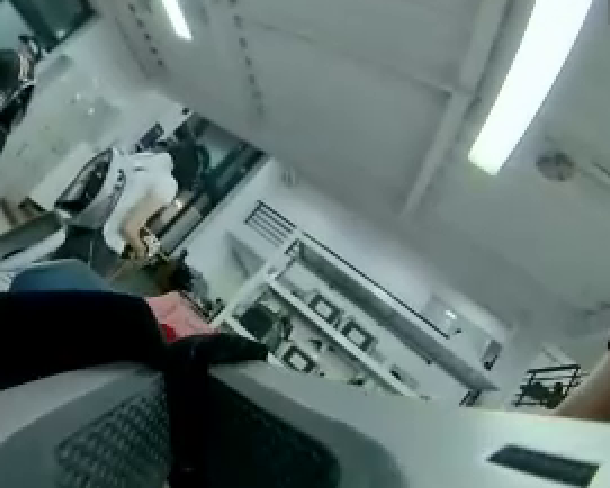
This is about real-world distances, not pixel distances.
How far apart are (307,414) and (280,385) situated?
0.016 metres

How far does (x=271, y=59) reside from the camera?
2774 mm

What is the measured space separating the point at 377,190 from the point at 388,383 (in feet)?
5.742

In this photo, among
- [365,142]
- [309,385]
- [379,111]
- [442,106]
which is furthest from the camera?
[365,142]

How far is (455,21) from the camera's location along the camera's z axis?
1.675m

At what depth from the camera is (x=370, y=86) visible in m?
2.454

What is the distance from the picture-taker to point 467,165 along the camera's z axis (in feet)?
8.163

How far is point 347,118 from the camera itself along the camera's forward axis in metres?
2.889

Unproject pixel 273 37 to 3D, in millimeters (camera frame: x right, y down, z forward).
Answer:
(-168, -1680, 2509)

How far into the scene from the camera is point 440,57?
1.931m

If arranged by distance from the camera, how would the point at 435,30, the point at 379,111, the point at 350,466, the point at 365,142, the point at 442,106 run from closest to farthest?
the point at 350,466 < the point at 435,30 < the point at 442,106 < the point at 379,111 < the point at 365,142

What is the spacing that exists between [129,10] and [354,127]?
3.037 m

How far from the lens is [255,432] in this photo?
0.093 m

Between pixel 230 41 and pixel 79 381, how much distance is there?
3274mm

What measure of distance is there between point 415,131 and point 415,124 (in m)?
0.067

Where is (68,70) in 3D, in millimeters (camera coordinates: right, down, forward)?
(-2520, -1922, 2817)

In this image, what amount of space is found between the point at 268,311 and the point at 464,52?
2.193 m

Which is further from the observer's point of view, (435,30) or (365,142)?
(365,142)

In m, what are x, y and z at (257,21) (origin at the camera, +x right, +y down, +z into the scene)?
(-0.284, -1.817, 2.448)

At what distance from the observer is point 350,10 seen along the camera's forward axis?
196.9cm

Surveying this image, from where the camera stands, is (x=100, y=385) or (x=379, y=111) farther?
(x=379, y=111)

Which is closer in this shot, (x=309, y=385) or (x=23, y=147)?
(x=309, y=385)

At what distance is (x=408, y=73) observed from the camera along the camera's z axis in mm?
2166
